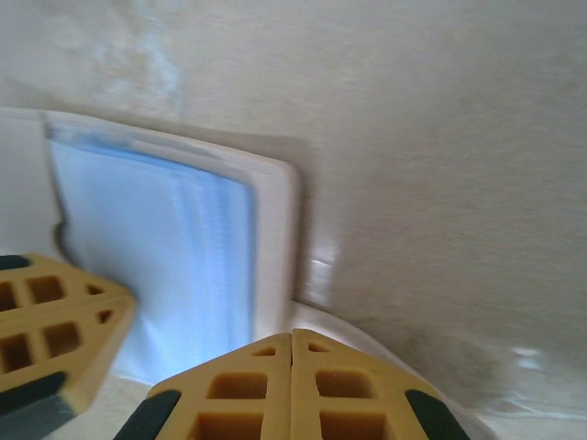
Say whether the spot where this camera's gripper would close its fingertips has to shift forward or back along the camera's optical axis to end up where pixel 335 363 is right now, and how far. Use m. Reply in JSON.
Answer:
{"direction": "back", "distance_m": 0.020}

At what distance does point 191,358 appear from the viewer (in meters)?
0.132

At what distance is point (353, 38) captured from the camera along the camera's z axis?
7.1 cm

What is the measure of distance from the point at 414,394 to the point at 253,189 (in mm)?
60

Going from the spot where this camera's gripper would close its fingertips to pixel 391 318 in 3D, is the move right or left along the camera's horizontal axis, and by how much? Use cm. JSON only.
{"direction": "right", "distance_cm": 2.4}

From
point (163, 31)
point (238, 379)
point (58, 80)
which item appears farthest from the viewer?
point (58, 80)

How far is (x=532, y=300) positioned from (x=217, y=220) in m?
0.076

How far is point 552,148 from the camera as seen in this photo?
0.061 meters

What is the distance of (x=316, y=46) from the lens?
0.247ft

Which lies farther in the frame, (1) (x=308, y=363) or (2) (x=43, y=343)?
(2) (x=43, y=343)

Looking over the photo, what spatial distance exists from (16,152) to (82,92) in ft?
0.165

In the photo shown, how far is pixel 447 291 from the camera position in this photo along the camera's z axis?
8.0 centimetres

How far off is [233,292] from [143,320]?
51 mm

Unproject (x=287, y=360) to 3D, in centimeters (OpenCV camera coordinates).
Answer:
(-0.1, 3.0, 7.5)

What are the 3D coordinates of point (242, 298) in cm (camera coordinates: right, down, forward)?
(-1.5, 2.5, 11.1)

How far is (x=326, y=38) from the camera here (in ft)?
0.242

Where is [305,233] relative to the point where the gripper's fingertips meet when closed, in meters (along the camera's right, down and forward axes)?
(0.003, -0.030, 0.000)

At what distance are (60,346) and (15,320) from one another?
16mm

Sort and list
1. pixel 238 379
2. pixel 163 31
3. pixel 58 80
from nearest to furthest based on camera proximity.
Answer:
pixel 238 379 → pixel 163 31 → pixel 58 80

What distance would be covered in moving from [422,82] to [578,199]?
3.4 cm

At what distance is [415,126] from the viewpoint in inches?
2.80

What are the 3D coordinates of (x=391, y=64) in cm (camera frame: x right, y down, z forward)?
(1.9, -3.0, 6.9)

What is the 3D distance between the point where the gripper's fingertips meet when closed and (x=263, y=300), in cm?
1.9

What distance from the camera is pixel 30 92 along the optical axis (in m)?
0.135

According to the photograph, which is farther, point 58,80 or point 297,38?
point 58,80

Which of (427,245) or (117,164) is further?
(117,164)

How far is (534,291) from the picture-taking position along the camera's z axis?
0.071m
